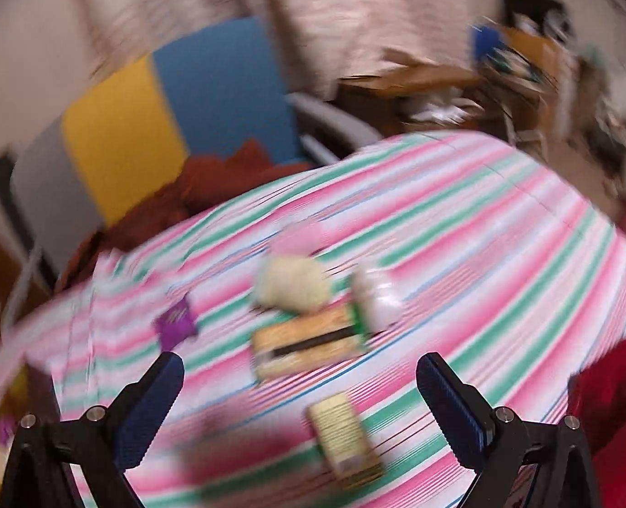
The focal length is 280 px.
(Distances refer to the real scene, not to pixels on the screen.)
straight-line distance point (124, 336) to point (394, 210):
389 millimeters.
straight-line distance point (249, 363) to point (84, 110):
984 millimeters.
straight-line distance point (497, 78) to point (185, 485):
1751 millimeters.
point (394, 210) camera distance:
349 millimeters.
